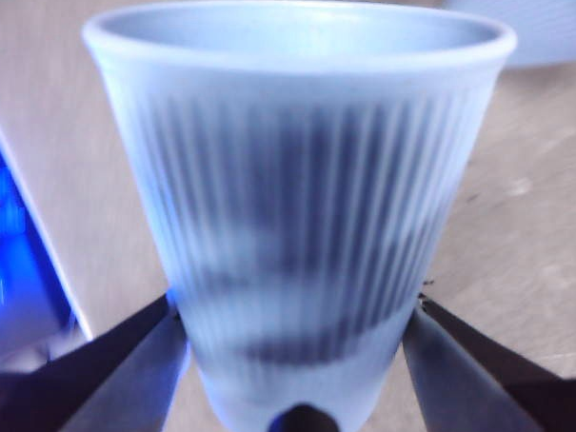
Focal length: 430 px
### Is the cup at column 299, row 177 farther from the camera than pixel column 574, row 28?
no

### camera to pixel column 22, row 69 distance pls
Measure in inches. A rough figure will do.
Maybe 8 inches.

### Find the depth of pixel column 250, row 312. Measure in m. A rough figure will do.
Maybe 0.08 metres.

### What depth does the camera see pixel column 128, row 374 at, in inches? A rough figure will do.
I'd estimate 3 inches.

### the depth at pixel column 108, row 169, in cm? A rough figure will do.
21 centimetres from the camera.

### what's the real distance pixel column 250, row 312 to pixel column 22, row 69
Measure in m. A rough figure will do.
Best guess: 0.18 metres.

